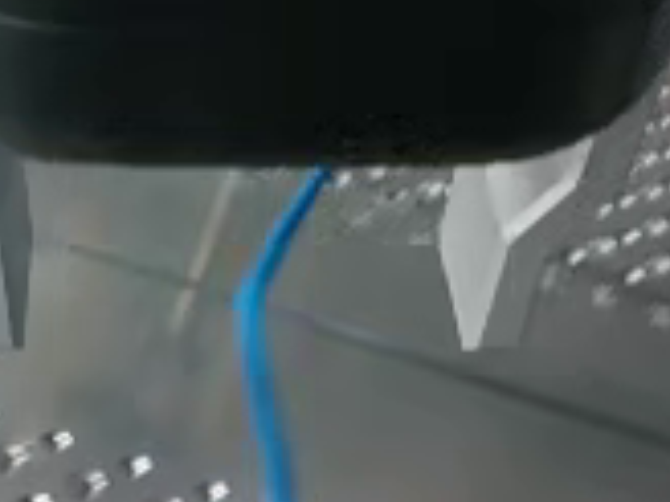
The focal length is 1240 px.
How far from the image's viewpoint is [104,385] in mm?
321

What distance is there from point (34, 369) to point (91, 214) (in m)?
0.065

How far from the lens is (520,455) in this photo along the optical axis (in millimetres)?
355

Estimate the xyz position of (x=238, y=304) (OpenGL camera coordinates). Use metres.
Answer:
(-0.028, -0.015, -0.360)

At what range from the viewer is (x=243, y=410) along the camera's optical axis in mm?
332

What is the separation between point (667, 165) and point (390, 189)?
0.403ft

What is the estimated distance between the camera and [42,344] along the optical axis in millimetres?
324

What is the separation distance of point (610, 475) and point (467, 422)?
0.042 metres

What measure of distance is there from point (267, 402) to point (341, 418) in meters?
0.021

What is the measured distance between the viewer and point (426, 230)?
0.413 meters

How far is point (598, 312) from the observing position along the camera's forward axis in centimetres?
41.2

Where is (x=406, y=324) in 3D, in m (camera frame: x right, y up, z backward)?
(0.021, -0.022, -0.379)

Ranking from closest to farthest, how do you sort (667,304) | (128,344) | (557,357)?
(128,344)
(557,357)
(667,304)

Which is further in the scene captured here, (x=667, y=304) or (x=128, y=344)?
(x=667, y=304)

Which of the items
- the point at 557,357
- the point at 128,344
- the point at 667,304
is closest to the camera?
the point at 128,344

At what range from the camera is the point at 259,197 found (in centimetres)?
39.7

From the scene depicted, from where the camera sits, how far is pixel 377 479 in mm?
331

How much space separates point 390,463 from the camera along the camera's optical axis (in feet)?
1.106

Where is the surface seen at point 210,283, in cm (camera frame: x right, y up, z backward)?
(-3.6, -1.0, -36.3)

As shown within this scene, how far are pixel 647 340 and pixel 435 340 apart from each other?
7.4 cm

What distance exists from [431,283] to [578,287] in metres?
0.052
